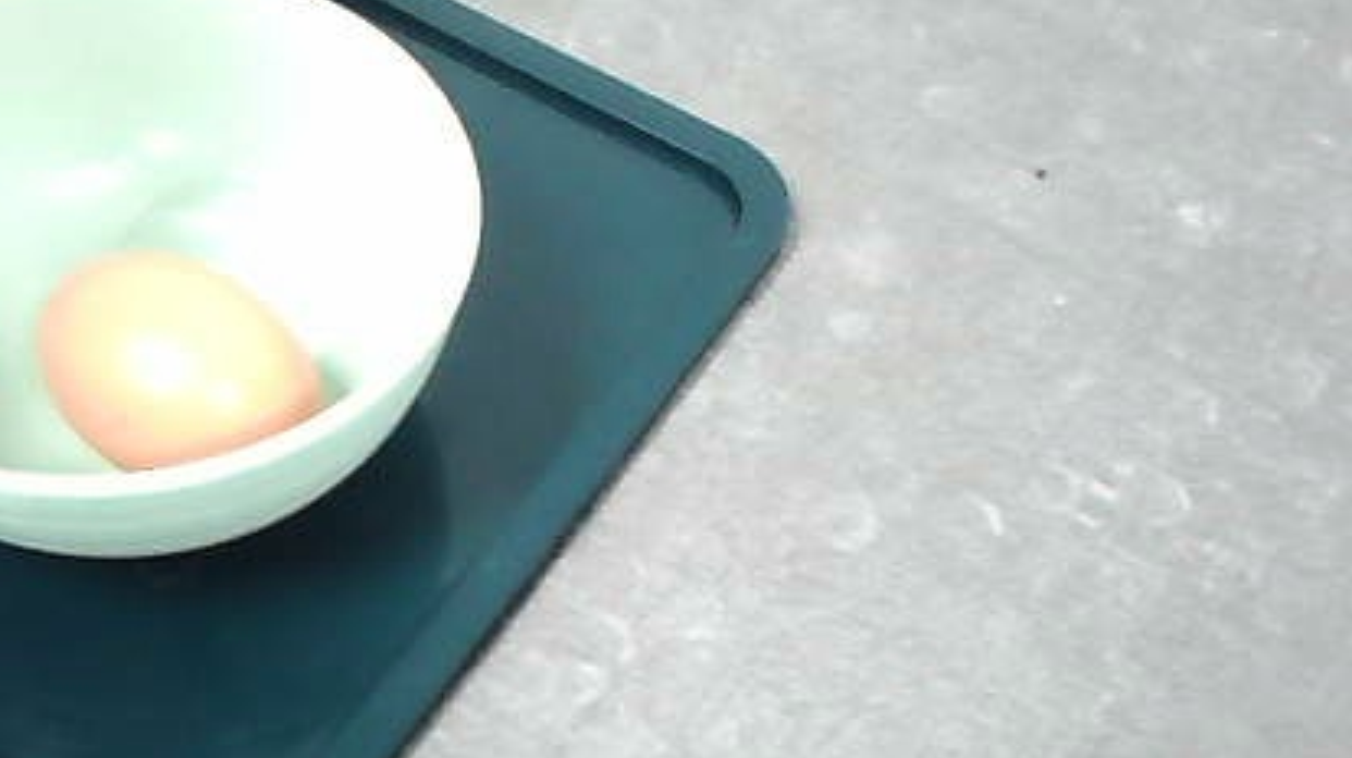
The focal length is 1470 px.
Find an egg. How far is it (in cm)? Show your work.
Pixel: (174, 367)
Edges: (50, 392), (276, 317)
Apparent size = √((276 − 50)² + (392 − 317)²) = 238 px
Actual size ≈ 4.6 cm
Distance = focal length × actual size ÷ apparent size = 1470 × 4.6 ÷ 238 = 28.4 cm
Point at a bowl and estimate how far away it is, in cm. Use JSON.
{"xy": [34, 115], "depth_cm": 30.3}
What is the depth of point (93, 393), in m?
0.279
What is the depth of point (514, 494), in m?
0.309
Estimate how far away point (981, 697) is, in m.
0.297
